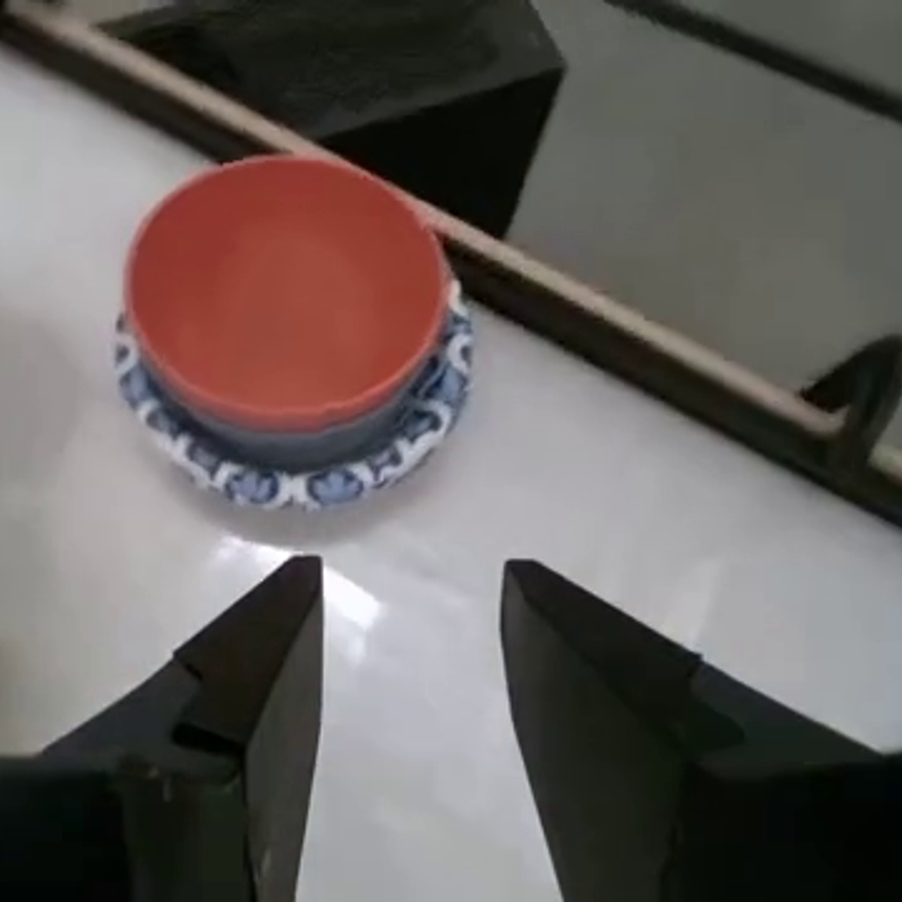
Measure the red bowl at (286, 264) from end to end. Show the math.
Actual size ≈ 15.5 cm
Opposite edges: (129, 293), (444, 293)
Apparent size = 444 - 129 = 315 px
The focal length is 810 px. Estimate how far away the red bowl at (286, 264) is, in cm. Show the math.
Distance from the camera = focal length * actual size / apparent size = 810 * 15.5 / 315 = 39.9 cm
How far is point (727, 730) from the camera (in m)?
0.062
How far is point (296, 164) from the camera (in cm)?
40.6
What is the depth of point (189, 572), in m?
0.427
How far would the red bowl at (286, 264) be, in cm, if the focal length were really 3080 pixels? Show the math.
Distance from the camera = focal length * actual size / apparent size = 3080 * 15.5 / 315 = 151.6 cm
